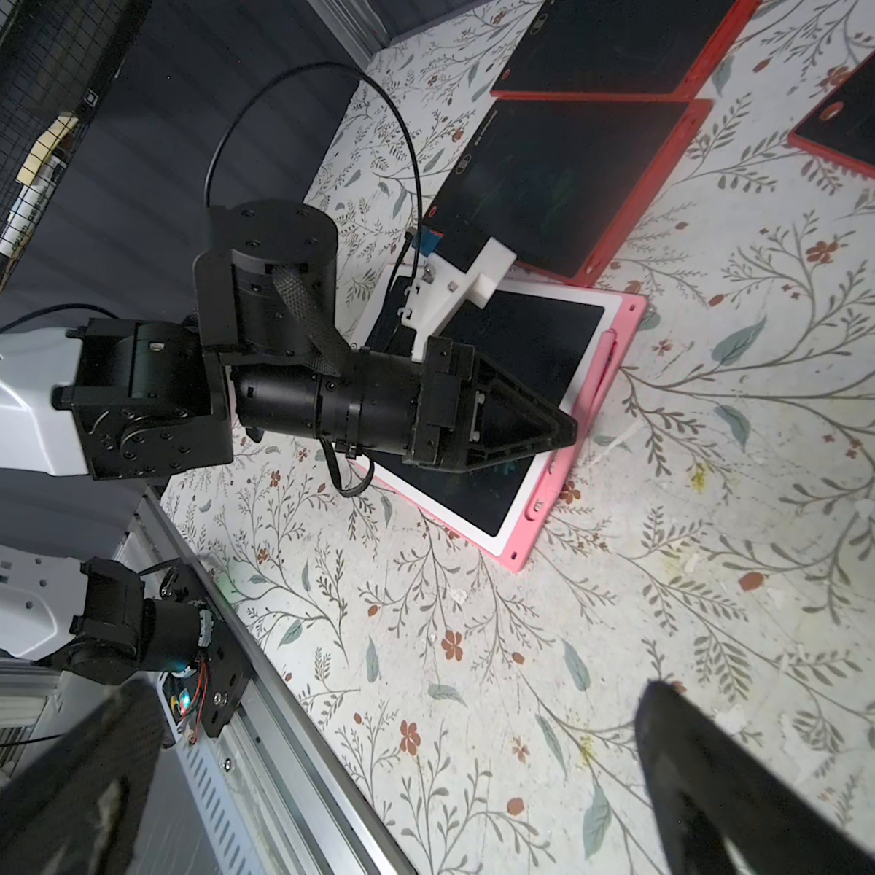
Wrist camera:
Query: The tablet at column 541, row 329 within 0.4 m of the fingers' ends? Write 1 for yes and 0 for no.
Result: 1
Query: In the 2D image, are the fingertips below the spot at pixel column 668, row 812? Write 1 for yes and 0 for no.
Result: 0
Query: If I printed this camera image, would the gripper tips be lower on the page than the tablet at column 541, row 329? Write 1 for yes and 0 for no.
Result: 1
